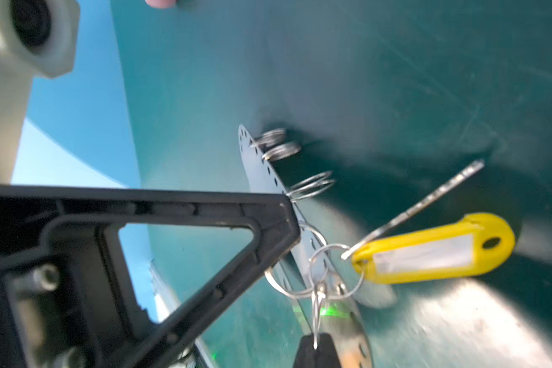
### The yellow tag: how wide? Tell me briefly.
From the image, the width of the yellow tag is estimated at 0.6 inches.

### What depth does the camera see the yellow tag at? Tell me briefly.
The camera is separated from the yellow tag by 3.4 inches.

